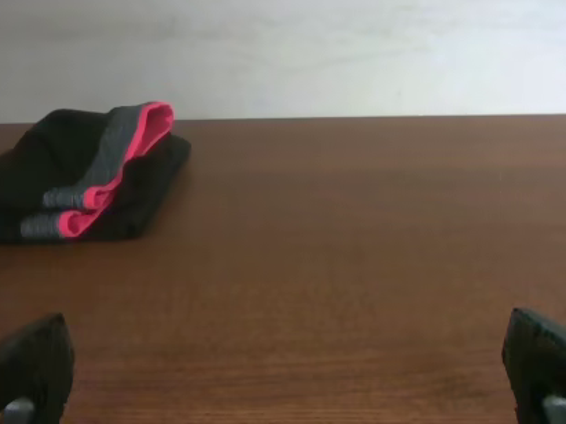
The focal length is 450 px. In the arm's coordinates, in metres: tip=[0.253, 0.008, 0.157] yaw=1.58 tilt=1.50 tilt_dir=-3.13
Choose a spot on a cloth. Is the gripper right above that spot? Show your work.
Cloth: at (40, 194)
Where the gripper would land: below the image
Gap right in the image ~ -0.228 m
Gap up in the image ~ 0.272 m
Image right, in the arm's axes = (cos(yaw), sin(yaw)) = (cos(1.58), sin(1.58)) = (-0.009, 1.000)
Image up, in the arm's axes = (-sin(yaw), cos(yaw)) = (-1.000, -0.009)
Move = gap right * image right + gap up * image up = -0.228 * (-0.009, 1.000) + 0.272 * (-1.000, -0.009) = (-0.270, -0.230) m
Goal = tip + move = (0.253, 0.008) + (-0.270, -0.230) = (-0.017, -0.222) m
Distance to move = sqrt((-0.270)**2 + (-0.230)**2) = 0.355 m
Lined up (within 0.02 m)? 0.355 >= 0.02, so no
